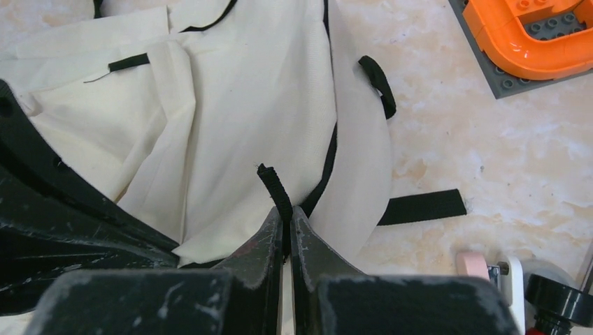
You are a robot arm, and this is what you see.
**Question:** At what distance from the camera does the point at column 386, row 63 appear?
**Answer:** It's 312 mm away.

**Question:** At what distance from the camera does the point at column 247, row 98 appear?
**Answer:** It's 306 mm away.

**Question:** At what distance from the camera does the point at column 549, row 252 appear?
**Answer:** It's 253 mm away.

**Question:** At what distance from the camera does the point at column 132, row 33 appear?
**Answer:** It's 349 mm away.

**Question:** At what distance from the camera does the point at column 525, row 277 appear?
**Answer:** It's 245 mm away.

